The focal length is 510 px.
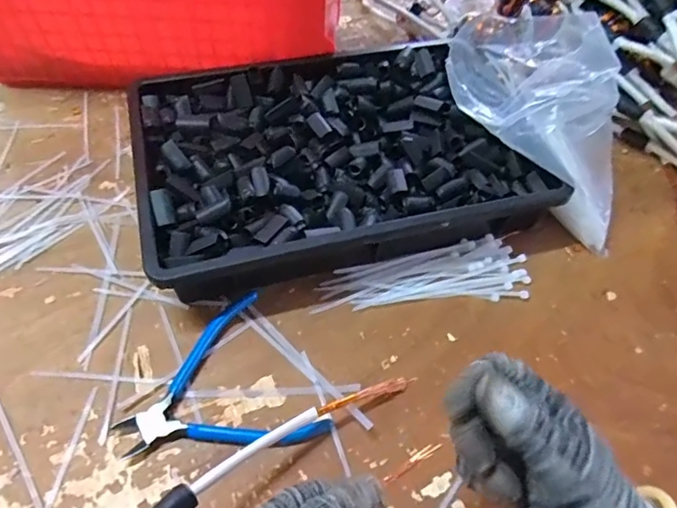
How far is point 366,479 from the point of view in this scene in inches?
9.78

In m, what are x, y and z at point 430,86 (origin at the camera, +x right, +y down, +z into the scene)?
(0.096, -0.176, 0.532)

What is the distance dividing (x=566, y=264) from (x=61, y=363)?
444 mm

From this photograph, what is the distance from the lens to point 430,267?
45.9cm

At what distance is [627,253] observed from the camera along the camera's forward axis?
1.572 feet

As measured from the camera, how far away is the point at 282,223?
42.8 cm

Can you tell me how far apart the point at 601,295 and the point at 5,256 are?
1.748 feet

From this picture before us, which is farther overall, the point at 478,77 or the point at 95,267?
the point at 478,77

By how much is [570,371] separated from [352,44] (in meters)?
0.478

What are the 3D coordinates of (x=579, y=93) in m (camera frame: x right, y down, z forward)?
(0.200, -0.133, 0.419)

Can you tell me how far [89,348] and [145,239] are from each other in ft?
0.334

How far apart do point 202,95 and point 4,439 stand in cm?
34.1

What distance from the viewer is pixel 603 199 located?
0.464m

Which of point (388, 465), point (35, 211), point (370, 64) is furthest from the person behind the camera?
point (370, 64)

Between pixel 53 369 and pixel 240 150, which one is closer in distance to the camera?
pixel 53 369

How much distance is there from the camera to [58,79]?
0.573 meters

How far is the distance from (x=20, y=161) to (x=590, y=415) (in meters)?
0.580

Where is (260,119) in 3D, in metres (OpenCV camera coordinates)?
(-0.079, -0.136, 0.511)

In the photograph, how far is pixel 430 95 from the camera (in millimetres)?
518

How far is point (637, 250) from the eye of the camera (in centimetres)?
48.2

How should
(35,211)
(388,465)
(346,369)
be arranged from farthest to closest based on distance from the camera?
1. (35,211)
2. (346,369)
3. (388,465)

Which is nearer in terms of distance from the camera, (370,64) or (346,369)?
(346,369)

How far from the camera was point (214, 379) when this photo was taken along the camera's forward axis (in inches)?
15.65
